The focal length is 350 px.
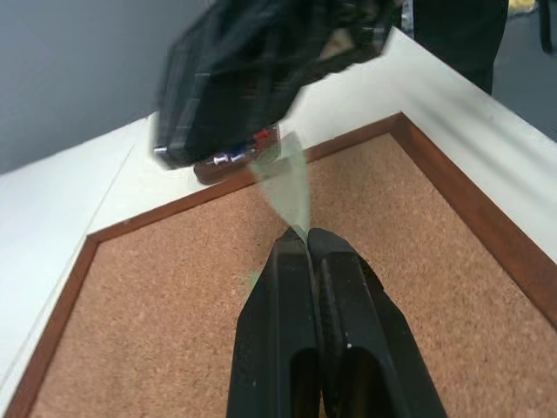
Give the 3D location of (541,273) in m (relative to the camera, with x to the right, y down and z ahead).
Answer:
(0.109, 0.026, 0.141)

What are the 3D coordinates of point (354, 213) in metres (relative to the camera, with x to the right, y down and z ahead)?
(0.046, 0.002, 0.210)

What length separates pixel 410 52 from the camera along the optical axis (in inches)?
14.71

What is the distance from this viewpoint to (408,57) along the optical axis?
1.196ft

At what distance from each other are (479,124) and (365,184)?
0.099 meters

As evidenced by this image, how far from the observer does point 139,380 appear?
177mm

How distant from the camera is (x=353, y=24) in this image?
0.109 m

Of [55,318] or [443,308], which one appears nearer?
[443,308]

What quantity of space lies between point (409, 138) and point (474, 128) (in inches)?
1.86

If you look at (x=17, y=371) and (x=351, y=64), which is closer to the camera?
(x=351, y=64)

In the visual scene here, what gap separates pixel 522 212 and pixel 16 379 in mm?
336

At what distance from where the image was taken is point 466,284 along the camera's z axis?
0.499ft

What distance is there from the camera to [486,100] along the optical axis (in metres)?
0.259

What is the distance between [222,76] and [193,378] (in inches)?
5.82

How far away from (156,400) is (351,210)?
0.485ft

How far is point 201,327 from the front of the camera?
188 mm

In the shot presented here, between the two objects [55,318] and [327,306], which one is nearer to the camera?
[327,306]

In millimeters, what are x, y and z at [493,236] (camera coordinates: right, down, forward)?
(102, 12, 162)

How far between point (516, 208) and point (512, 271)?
0.049 m

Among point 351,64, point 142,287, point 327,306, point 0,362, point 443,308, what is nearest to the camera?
point 327,306

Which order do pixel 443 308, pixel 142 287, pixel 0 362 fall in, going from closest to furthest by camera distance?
pixel 443 308, pixel 142 287, pixel 0 362

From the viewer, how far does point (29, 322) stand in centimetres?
27.9

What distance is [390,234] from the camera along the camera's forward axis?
0.617 feet
